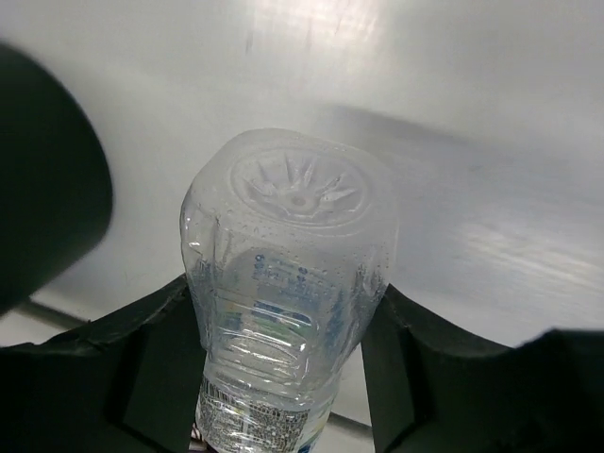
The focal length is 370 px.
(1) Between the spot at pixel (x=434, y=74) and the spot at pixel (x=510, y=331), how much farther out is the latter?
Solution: About 5.7 cm
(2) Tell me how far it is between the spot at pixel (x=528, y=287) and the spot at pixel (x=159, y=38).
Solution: About 25.2 cm
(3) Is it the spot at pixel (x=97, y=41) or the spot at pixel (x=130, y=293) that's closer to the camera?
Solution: The spot at pixel (x=97, y=41)
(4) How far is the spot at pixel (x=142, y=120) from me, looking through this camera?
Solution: About 22.7 cm
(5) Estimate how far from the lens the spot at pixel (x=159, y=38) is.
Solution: About 20.1 cm
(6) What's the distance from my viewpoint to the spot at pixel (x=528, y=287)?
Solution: About 21.5 cm
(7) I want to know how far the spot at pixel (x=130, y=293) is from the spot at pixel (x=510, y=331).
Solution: About 28.6 cm
